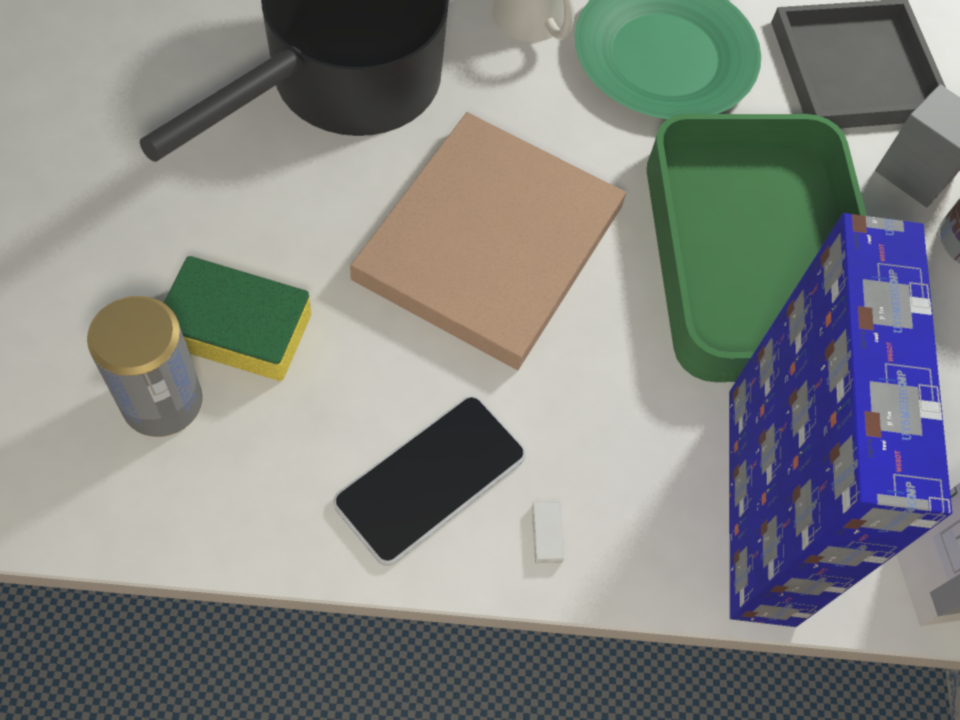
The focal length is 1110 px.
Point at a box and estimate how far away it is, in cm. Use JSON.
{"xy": [488, 239], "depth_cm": 98.2}
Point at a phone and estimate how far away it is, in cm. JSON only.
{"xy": [428, 480], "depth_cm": 89.4}
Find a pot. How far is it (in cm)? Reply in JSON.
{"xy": [331, 85], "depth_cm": 99.2}
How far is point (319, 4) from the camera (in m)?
1.11
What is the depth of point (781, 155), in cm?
107.9
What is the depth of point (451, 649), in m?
1.48
